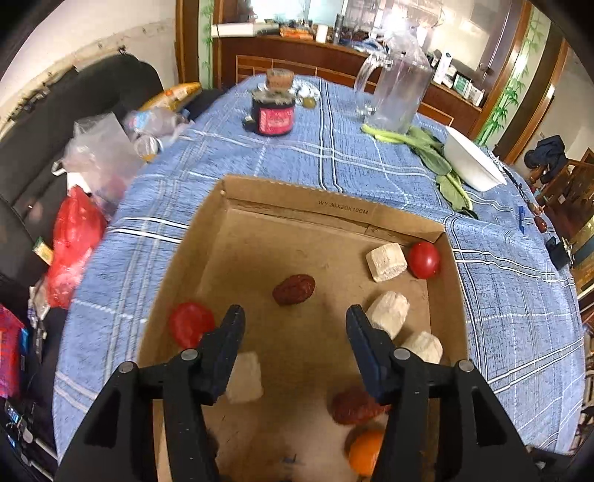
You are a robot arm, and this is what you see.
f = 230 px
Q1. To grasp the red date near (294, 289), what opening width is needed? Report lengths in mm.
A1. Around 20 millimetres

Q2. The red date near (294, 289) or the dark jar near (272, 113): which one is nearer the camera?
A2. The red date

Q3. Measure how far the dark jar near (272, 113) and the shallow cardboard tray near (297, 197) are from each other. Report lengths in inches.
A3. Around 5.8 inches

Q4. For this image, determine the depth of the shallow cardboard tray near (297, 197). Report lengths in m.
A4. Around 0.179 metres

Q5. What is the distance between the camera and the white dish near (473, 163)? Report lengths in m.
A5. Around 0.255 metres

